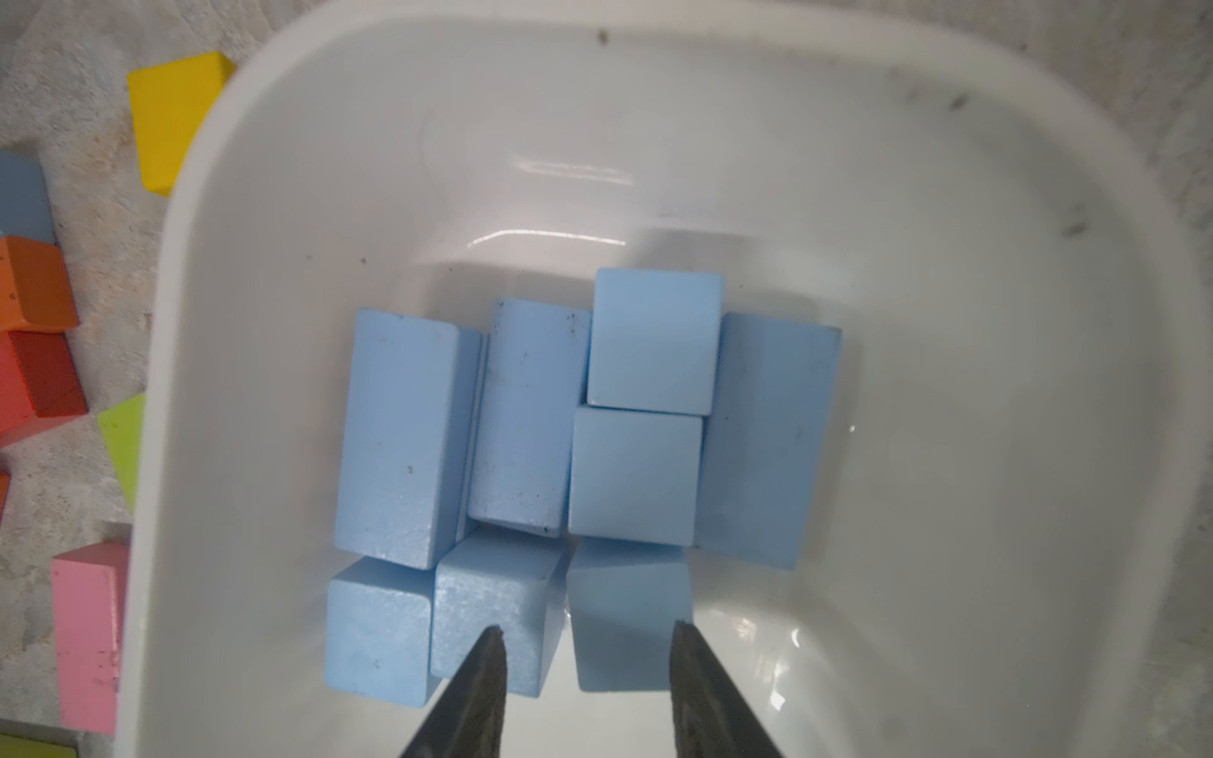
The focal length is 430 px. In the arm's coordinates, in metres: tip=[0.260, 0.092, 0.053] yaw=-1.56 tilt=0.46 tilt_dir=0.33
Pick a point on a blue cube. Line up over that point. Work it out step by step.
Blue cube: at (630, 609)
Where the gripper would land: (598, 618)
Gap right in the image ≈ 0.008 m
Gap up in the image ≈ 0.002 m
Image right, in the arm's axes = (cos(yaw), sin(yaw)) = (cos(-1.56), sin(-1.56)) = (0.011, -1.000)
Image up, in the arm's axes = (-sin(yaw), cos(yaw)) = (1.000, 0.011)
Move = gap right × image right + gap up × image up = 0.008 × (0.011, -1.000) + 0.002 × (1.000, 0.011) = (0.002, -0.008) m
Target = tip + move = (0.260, 0.092) + (0.002, -0.008) = (0.262, 0.084) m
Length of the move = √(0.002² + (-0.008)²) = 0.008 m
Lined up before the move (within 0.02 m)? 0.008 < 0.02, so yes
